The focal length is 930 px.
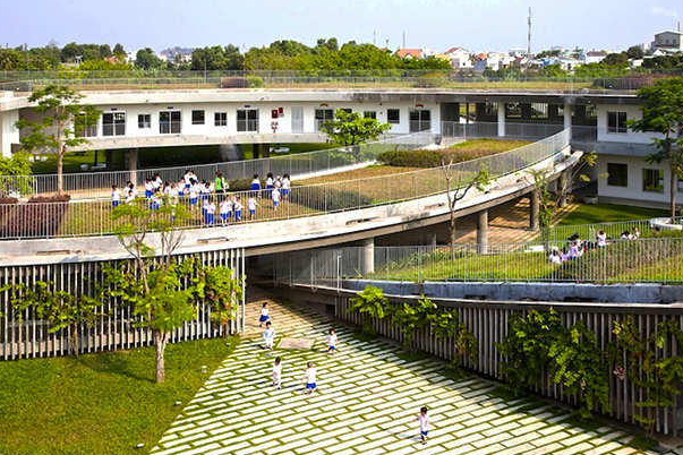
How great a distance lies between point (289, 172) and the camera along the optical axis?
3719cm

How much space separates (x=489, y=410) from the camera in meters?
21.4

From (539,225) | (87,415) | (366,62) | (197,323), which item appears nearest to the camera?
(87,415)

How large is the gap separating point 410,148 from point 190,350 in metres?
20.5

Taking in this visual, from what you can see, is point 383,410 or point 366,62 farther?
point 366,62

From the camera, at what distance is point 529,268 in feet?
77.4

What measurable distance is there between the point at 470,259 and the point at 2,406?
40.9 feet

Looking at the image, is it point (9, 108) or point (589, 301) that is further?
point (9, 108)

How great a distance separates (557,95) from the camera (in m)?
46.5

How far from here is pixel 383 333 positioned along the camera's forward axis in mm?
26693

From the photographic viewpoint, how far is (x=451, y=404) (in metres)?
21.8

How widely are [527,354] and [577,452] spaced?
309cm

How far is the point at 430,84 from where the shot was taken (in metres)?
52.7

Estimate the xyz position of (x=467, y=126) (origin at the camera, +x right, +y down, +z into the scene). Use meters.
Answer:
(6.87, -5.54, 51.08)

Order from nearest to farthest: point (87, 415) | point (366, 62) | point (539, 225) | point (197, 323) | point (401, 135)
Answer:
1. point (87, 415)
2. point (197, 323)
3. point (539, 225)
4. point (401, 135)
5. point (366, 62)

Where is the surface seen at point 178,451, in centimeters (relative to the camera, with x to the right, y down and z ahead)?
(-336, 460, 1920)

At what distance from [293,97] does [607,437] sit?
3385cm

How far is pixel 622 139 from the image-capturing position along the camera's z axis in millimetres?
45112

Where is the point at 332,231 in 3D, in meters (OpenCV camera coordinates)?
(-0.29, 0.12, 29.39)

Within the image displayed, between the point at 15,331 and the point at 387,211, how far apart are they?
12.7 metres

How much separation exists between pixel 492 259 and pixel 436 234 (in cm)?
1109

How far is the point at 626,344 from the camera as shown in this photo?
66.1 feet

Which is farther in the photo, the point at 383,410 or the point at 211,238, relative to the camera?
the point at 211,238
